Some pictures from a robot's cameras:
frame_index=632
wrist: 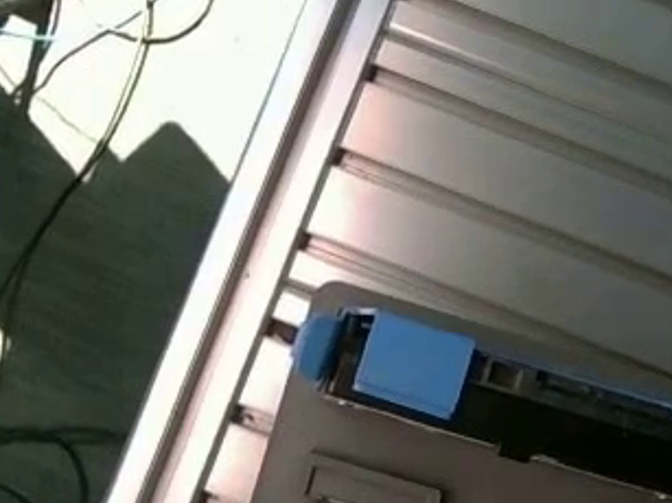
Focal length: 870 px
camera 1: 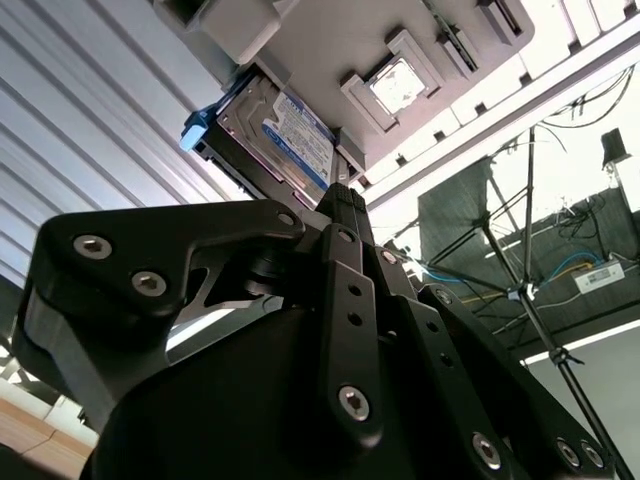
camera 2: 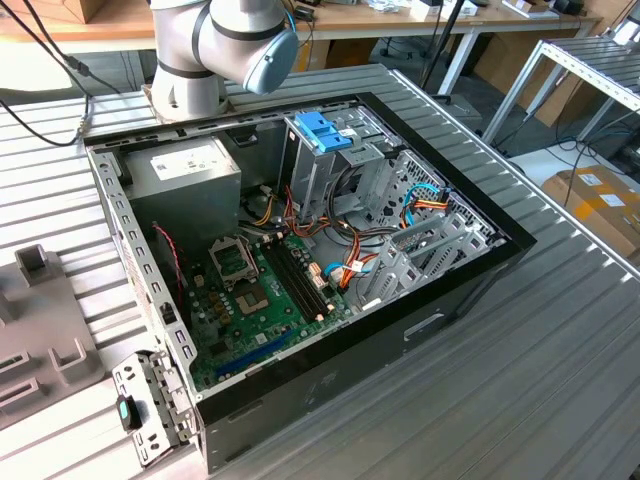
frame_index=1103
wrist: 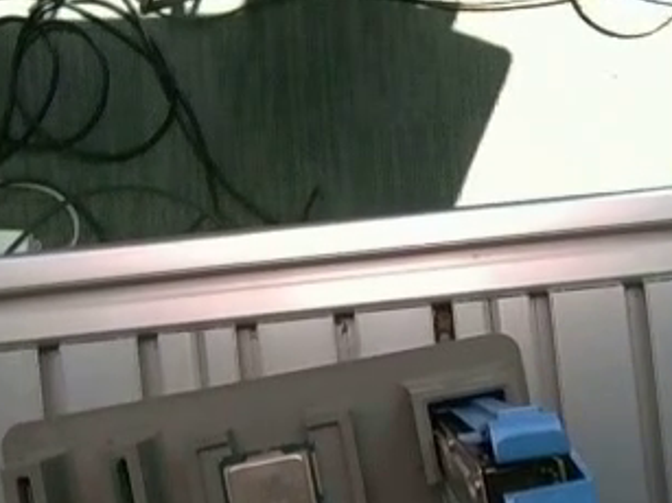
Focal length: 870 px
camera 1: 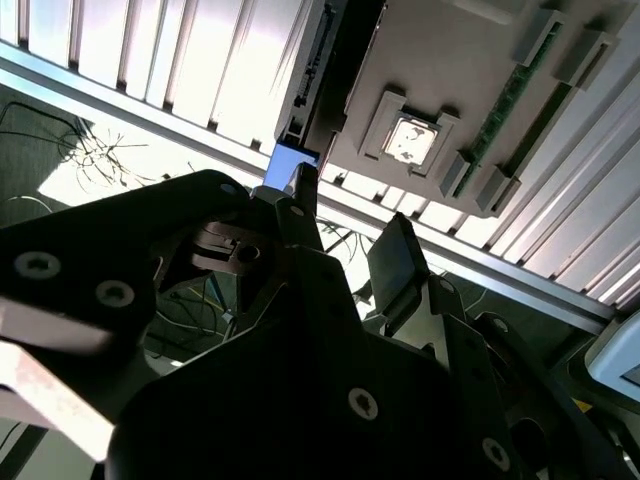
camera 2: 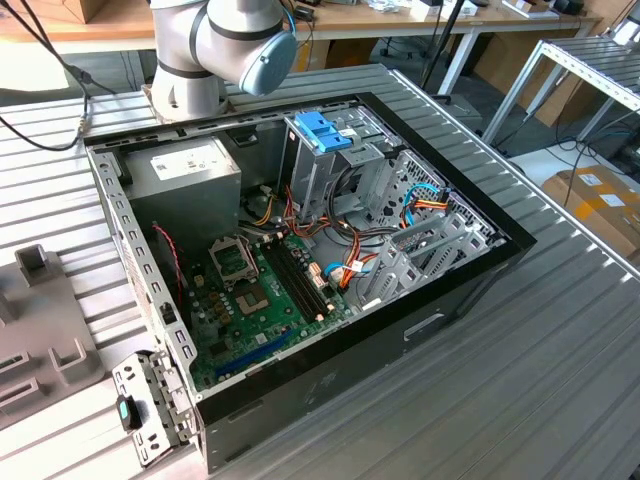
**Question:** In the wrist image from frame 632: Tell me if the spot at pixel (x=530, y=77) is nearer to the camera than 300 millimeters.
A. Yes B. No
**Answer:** B. No

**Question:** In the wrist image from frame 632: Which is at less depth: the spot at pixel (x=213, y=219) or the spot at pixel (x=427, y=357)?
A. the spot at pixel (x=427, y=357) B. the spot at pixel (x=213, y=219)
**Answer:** A. the spot at pixel (x=427, y=357)

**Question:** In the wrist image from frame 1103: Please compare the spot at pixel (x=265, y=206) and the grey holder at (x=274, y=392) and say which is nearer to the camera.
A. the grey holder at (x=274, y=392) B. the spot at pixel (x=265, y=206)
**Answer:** A. the grey holder at (x=274, y=392)

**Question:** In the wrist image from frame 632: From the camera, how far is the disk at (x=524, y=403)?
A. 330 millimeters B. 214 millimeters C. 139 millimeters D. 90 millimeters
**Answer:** B. 214 millimeters

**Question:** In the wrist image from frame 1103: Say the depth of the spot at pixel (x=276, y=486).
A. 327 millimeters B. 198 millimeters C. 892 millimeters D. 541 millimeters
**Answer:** A. 327 millimeters

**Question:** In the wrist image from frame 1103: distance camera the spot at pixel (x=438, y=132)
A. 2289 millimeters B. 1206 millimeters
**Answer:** B. 1206 millimeters

